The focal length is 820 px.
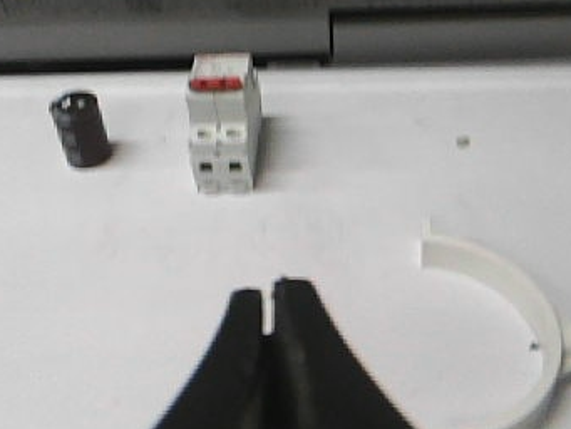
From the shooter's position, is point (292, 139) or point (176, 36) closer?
point (292, 139)

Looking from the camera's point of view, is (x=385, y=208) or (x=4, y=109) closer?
(x=385, y=208)

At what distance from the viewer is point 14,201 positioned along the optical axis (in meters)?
0.52

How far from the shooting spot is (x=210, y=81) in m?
0.47

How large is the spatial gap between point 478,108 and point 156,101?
0.22 meters

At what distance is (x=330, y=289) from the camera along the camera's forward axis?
450 mm

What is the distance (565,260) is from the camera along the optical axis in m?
0.45

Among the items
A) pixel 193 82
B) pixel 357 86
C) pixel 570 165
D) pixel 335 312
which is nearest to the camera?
pixel 335 312

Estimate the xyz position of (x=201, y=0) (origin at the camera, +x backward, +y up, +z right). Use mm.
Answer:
(-546, 144, -57)

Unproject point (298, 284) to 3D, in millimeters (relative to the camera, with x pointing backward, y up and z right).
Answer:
(-115, -9, 2)

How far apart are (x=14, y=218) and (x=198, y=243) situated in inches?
4.70

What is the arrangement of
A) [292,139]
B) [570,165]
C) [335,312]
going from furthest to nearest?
1. [292,139]
2. [570,165]
3. [335,312]

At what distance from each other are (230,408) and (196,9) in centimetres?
49.6

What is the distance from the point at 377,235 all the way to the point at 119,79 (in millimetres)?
245

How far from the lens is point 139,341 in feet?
1.42

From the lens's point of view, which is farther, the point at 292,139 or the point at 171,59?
the point at 171,59

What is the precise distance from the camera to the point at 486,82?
0.57 meters

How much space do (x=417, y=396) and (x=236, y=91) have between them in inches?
7.63

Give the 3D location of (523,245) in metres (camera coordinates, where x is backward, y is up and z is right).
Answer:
(-0.464, -0.016, 0.131)

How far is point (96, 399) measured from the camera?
1.345ft

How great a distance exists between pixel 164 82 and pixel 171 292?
7.89 inches

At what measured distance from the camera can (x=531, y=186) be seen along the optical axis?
1.626ft

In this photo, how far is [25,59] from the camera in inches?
23.93
